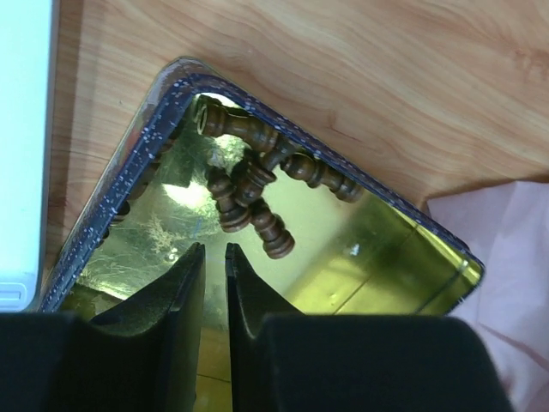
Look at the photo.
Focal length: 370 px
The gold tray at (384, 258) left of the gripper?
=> no
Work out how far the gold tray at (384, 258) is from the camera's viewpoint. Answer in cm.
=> 22.7cm
